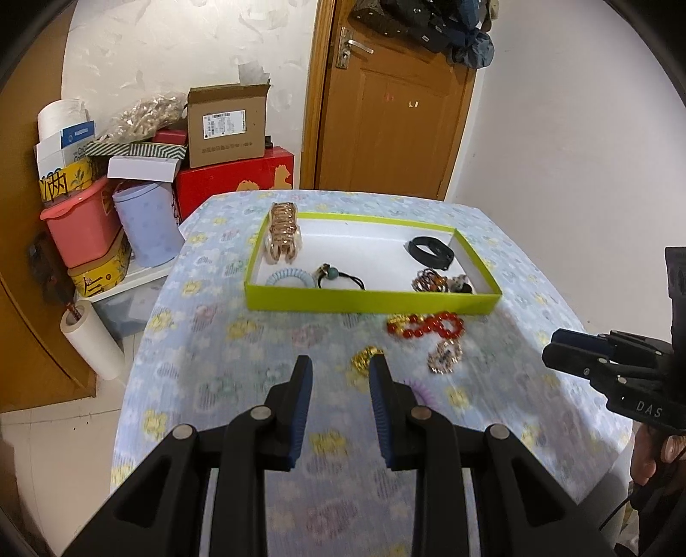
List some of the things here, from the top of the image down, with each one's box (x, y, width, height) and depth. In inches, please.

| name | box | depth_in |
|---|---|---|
| brown cardboard box | [188, 83, 82, 85] | 24.1 |
| green and white tray | [245, 213, 257, 101] | 13.8 |
| black bracelet | [407, 237, 47, 33] | 13.8 |
| black bracelet | [315, 264, 50, 26] | 11.2 |
| light blue coil bracelet | [265, 267, 50, 21] | 11.2 |
| red bead bracelet | [387, 311, 77, 28] | 10.1 |

